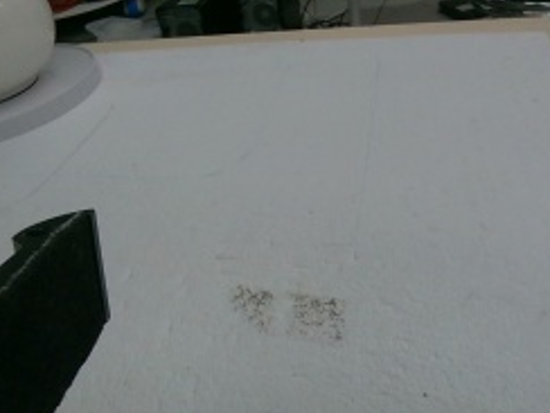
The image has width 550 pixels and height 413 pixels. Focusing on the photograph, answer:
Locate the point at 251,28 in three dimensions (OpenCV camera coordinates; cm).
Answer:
(-8.3, -63.0, 173.7)

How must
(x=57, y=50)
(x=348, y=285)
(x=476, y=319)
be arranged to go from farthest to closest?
1. (x=57, y=50)
2. (x=348, y=285)
3. (x=476, y=319)

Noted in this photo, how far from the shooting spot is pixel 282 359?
19.0cm

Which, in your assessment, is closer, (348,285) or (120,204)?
(348,285)

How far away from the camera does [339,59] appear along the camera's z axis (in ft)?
1.27

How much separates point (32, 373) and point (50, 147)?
1.029ft

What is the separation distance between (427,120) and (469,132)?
1.09 inches

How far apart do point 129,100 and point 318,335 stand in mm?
273

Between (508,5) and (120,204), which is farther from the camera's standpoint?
(508,5)

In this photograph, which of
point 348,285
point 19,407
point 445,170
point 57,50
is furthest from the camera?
point 57,50

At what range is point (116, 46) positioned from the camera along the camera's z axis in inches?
21.64

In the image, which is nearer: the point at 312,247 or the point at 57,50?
the point at 312,247

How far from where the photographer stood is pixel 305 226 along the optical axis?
24.6 cm

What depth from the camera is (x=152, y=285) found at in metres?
0.23

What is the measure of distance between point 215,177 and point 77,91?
182mm

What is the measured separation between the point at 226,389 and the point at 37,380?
12.2 centimetres

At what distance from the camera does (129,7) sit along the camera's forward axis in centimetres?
277.2

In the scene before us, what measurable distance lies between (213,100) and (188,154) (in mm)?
72

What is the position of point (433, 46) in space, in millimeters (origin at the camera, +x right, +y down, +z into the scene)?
(125, -125, 382)

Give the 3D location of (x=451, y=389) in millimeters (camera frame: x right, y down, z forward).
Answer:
(63, 65, 171)

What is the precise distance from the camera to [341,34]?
1.462 feet

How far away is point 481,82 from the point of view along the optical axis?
32.9 cm

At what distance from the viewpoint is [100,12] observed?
107.30 inches
